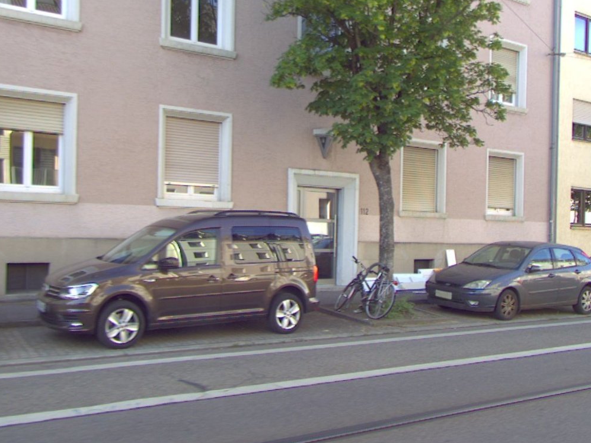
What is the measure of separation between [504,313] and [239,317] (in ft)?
17.7

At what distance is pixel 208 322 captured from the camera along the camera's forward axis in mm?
9469

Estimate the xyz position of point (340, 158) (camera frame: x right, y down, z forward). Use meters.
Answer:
(1.08, -1.48, 14.37)

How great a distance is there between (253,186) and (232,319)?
13.1ft

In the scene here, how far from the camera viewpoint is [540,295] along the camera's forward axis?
12.3m

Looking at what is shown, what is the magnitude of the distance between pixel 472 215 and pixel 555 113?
15.9 feet

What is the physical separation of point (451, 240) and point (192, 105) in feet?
27.0

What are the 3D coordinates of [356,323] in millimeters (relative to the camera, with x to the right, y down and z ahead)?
(1026, 1680, 10021)

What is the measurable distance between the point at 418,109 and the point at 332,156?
3891mm

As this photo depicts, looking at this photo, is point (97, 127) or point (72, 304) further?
point (97, 127)

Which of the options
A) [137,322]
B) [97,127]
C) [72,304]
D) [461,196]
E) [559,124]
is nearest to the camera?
[72,304]

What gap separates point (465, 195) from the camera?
55.2ft

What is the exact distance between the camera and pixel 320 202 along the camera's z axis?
626 inches

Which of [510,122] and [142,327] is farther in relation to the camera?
[510,122]

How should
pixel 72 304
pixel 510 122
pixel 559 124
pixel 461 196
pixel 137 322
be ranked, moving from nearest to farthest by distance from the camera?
pixel 72 304 → pixel 137 322 → pixel 461 196 → pixel 510 122 → pixel 559 124

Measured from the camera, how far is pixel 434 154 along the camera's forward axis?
1627 cm

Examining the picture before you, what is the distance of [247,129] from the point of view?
12.9 metres

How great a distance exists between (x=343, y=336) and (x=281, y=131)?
5.92 m

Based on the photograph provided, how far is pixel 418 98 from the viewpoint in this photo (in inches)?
416

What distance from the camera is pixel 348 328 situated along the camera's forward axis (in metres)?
9.53

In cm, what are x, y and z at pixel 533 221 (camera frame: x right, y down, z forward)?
(729, 2, 1852)

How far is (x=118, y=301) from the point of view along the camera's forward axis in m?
7.60

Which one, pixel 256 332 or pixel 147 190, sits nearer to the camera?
pixel 256 332
